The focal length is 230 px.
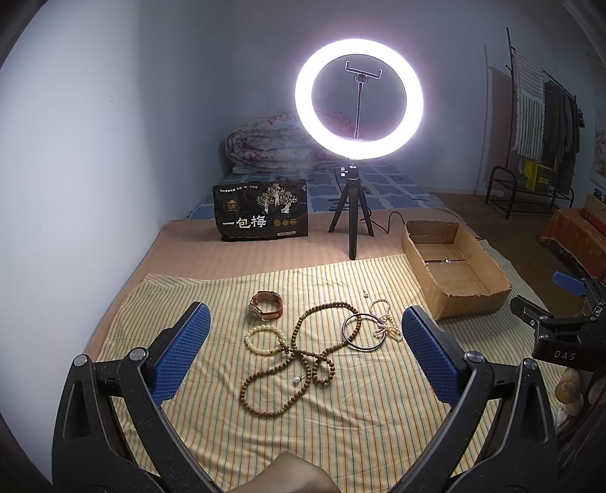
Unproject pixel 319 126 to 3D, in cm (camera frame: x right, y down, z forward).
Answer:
(3.3, -23.2, 44.1)

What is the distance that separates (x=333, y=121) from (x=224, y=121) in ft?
3.321

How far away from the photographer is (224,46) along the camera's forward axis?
1.018 meters

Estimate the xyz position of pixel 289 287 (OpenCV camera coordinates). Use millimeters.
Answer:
(-27, 92, 438)

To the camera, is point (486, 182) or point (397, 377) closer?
point (397, 377)

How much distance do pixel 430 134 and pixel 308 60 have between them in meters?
1.684

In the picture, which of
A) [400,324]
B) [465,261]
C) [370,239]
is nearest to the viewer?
[400,324]

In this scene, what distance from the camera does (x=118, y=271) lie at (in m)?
0.421

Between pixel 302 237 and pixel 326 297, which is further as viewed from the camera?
pixel 302 237

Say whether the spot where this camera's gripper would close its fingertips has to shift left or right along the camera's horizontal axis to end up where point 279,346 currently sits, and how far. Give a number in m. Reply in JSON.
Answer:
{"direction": "left", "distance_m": 0.036}

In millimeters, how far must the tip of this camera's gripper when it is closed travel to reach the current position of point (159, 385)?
90

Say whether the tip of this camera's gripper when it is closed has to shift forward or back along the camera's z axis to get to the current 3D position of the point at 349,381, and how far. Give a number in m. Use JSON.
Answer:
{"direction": "forward", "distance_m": 0.137}

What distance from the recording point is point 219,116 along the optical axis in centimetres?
111.3

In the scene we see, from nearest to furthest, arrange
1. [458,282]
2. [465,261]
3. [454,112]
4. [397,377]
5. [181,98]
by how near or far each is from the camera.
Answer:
[397,377], [458,282], [465,261], [181,98], [454,112]

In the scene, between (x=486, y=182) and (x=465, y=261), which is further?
(x=486, y=182)

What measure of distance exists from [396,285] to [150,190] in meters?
0.689

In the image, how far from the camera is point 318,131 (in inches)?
17.56

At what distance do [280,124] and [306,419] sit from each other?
47.30 inches

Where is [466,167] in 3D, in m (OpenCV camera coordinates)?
(1.508, -0.666, 1.705)

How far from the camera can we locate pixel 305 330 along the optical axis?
1.145 ft

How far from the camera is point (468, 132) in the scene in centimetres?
153.2

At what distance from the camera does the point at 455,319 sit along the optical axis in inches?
13.07

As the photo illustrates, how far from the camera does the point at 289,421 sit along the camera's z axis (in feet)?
0.731

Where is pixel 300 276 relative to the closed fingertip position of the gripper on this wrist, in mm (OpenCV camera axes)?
(-5, 39, 334)

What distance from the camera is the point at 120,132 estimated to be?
39.8 cm

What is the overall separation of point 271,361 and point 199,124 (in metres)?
0.991

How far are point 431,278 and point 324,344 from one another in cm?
20.6
